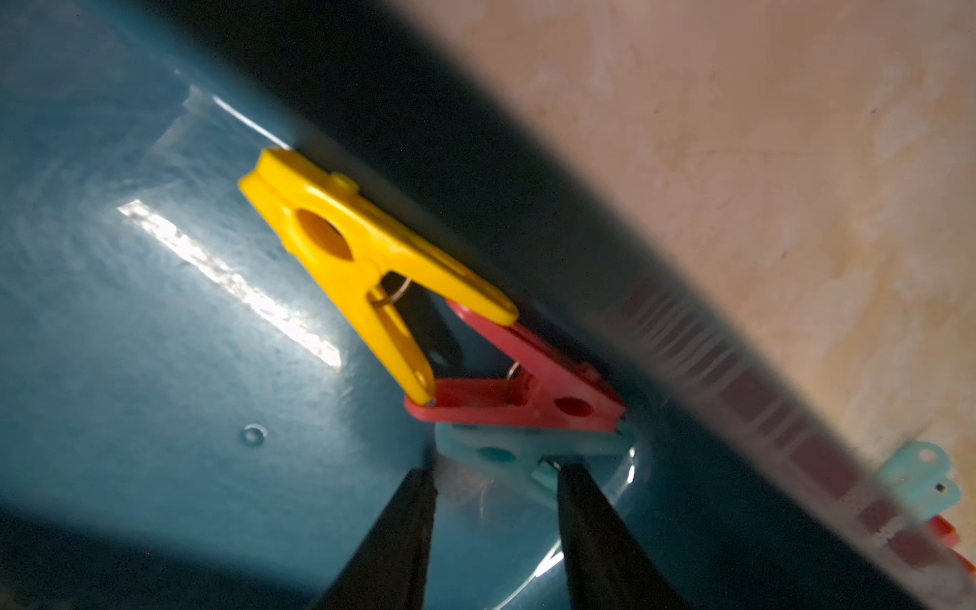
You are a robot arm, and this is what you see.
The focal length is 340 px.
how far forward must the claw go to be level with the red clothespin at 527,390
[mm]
8 millimetres.
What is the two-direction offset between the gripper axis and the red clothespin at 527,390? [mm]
9 millimetres to the right, then 28 millimetres up.
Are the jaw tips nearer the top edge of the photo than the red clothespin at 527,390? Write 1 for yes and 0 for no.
0.
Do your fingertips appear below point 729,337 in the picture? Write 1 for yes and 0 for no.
1.
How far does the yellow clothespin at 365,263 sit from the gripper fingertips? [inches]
2.7 inches.
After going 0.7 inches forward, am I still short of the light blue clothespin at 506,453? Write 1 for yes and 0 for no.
0
